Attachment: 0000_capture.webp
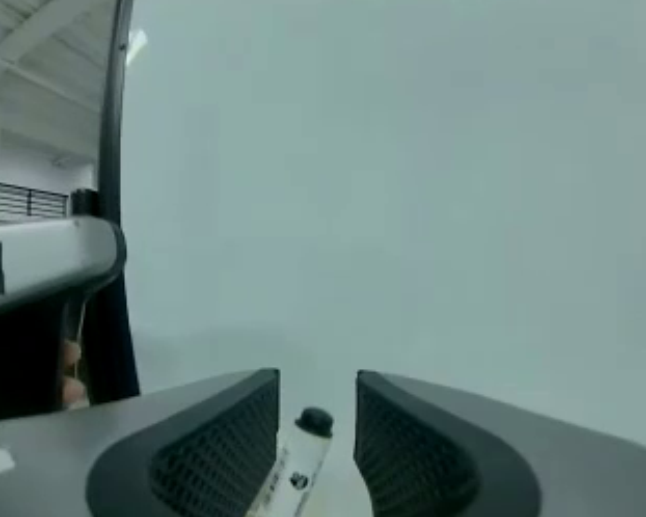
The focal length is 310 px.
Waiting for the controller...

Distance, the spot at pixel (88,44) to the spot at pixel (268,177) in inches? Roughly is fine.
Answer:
approx. 89 inches
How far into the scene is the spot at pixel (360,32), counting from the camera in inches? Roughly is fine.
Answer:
approx. 6 inches
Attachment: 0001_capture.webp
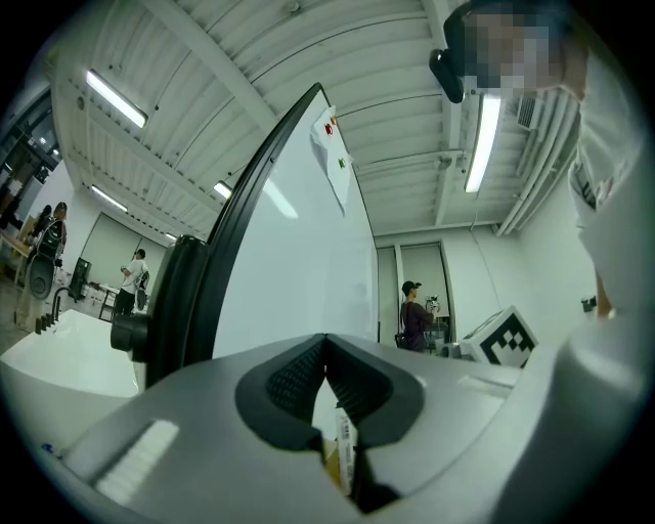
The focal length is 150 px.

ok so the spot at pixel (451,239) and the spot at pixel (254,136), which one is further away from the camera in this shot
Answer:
the spot at pixel (451,239)
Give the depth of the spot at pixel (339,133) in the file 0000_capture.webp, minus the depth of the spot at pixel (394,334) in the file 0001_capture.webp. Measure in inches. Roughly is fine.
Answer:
-64 inches
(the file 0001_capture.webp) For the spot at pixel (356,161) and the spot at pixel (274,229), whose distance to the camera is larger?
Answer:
the spot at pixel (356,161)
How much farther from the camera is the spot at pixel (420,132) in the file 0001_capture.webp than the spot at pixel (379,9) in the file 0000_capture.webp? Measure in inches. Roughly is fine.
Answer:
33 inches
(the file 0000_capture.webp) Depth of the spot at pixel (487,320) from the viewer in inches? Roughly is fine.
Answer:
approx. 6 inches
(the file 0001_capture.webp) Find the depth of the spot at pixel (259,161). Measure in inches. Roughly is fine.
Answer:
approx. 4 inches
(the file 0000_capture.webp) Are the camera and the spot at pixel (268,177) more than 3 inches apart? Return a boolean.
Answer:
true
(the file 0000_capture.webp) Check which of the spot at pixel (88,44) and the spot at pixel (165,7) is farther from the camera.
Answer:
the spot at pixel (88,44)
